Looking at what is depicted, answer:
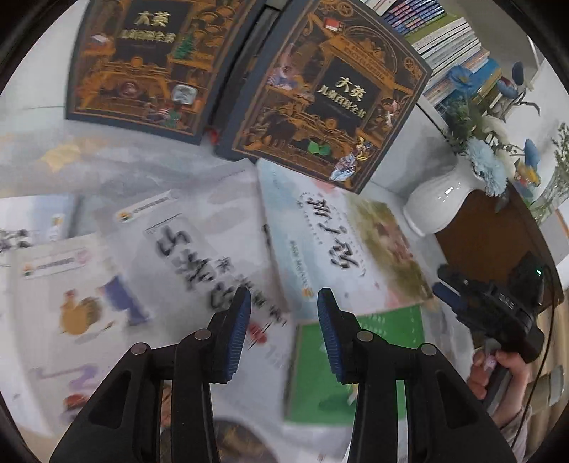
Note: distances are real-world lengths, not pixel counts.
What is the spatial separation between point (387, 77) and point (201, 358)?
29.1 centimetres

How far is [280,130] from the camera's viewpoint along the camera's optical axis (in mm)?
203

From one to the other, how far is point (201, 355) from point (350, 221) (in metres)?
0.200

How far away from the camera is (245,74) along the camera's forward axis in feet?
0.535

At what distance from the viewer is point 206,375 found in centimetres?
6.2

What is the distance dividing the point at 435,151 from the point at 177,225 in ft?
1.419

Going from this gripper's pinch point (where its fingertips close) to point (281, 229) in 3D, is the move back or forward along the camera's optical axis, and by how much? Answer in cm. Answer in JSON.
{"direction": "forward", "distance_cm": 4.2}

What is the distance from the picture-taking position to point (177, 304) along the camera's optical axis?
10.5 cm

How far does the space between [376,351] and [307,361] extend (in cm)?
6.3

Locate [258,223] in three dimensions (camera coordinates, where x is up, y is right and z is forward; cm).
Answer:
(1.1, -1.9, 17.0)

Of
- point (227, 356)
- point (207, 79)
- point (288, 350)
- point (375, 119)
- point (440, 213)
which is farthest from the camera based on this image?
point (440, 213)

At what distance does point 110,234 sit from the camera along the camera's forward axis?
0.339 ft

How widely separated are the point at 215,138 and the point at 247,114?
0.181ft

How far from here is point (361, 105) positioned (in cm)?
19.9

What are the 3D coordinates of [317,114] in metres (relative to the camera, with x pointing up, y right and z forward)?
(0.128, 0.037, 0.199)

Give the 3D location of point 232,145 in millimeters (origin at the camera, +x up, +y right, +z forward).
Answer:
(93, -50, 203)

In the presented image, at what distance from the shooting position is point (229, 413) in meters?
0.082

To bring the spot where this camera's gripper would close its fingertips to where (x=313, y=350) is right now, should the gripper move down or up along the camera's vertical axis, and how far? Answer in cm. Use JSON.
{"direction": "down", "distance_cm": 3.5}

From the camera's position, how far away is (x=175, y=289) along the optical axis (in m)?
0.109

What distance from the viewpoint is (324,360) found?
4.72 inches

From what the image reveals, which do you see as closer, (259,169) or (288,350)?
(288,350)

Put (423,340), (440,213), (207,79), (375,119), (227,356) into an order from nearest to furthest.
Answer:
(227,356) → (207,79) → (423,340) → (375,119) → (440,213)

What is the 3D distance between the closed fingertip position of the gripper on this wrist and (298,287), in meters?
0.019

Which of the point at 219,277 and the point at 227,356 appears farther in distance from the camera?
the point at 219,277

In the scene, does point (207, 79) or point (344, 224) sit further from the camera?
point (344, 224)

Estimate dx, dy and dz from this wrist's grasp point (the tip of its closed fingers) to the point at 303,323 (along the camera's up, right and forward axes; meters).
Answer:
(-0.020, 0.014, 0.001)
